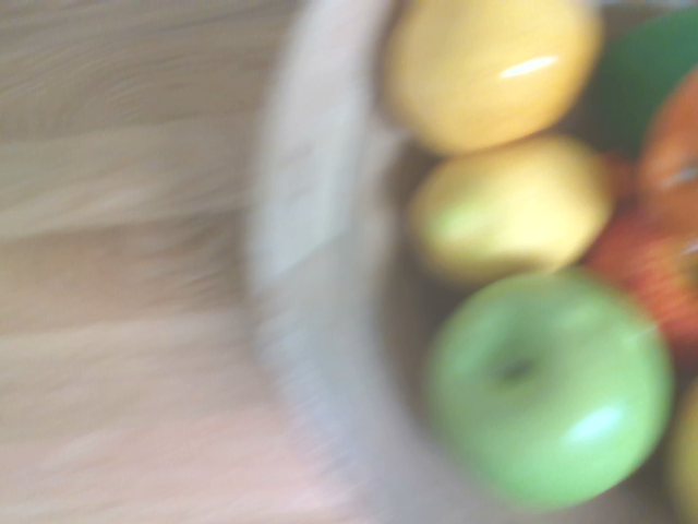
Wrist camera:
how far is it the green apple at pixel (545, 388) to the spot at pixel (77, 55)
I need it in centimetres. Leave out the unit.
29.4
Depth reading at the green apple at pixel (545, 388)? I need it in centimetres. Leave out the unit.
21.6
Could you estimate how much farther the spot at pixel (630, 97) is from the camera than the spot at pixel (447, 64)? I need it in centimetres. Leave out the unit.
3.5
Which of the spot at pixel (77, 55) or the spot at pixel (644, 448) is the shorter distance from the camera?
spot at pixel (644, 448)
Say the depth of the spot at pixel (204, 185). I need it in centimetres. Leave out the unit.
34.8
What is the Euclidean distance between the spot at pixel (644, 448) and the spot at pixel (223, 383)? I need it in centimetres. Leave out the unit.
19.7
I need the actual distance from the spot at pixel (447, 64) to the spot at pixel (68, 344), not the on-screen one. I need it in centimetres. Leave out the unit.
23.3
